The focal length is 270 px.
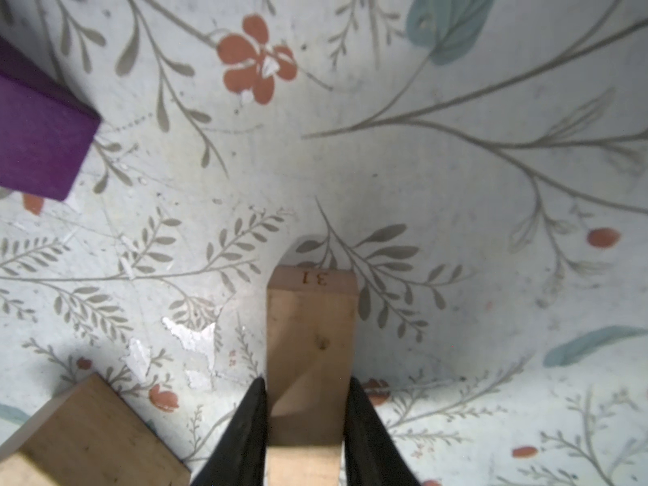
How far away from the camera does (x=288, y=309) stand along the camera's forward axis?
0.241 ft

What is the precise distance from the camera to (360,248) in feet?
0.271

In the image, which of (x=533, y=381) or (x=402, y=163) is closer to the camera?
(x=402, y=163)

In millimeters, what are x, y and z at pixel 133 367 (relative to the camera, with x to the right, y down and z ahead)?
(-73, 44, 100)

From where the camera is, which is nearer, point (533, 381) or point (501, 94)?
point (501, 94)

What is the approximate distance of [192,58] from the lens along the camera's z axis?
6.7cm

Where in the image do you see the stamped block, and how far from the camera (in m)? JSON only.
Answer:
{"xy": [311, 329], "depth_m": 0.075}

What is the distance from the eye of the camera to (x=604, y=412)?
0.327 ft

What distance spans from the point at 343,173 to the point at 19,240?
0.355 ft

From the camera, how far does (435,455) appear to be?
10.9cm

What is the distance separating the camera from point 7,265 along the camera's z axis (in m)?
0.087

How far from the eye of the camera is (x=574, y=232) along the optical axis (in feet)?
0.262

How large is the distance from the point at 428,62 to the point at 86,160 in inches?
3.84

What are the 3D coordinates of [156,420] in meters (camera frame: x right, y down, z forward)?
(-0.069, 0.068, 0.109)

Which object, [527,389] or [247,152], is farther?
[527,389]

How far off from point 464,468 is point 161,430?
122 mm

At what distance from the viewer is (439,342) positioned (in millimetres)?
93

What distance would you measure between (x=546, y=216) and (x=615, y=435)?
0.083 m
